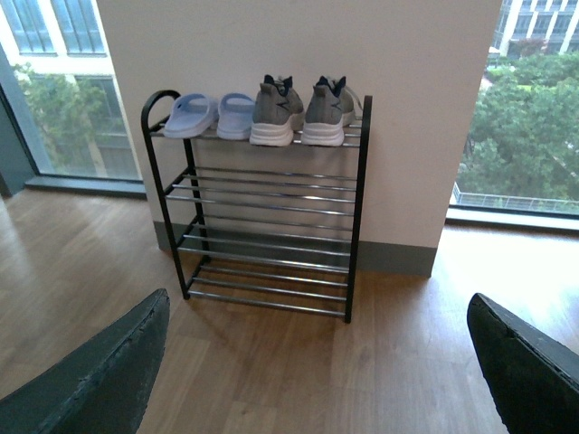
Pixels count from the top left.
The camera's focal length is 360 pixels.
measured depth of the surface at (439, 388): 83.6 cm.
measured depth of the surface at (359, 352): 92.6 cm.
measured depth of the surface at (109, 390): 7.1 cm.
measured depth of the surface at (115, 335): 7.7 cm.
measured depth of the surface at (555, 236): 129.3 cm.
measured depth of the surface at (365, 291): 111.0 cm.
